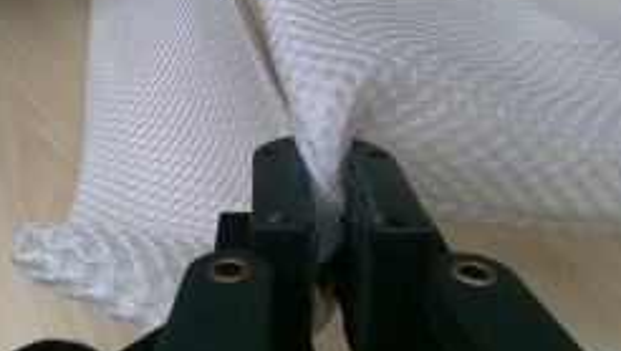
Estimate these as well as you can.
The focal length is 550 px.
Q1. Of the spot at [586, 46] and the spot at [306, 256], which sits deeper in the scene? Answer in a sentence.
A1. Ranking the spot at [586, 46] and the spot at [306, 256] by depth, the farther comes out as the spot at [586, 46].

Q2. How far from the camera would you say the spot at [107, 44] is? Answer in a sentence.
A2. The spot at [107, 44] is at a depth of 226 mm.

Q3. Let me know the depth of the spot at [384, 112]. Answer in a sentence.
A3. The depth of the spot at [384, 112] is 117 mm.

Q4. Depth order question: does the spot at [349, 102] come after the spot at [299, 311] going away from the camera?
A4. yep

